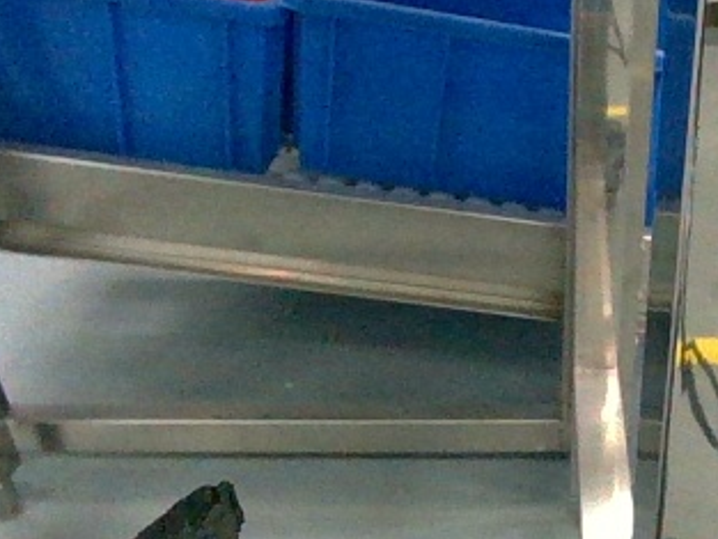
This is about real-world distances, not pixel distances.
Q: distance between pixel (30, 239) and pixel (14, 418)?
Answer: 18.3 cm
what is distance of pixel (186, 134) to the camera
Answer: 90.6 cm
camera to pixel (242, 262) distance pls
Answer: 91.4 cm
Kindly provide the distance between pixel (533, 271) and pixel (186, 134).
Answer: 35.1 cm
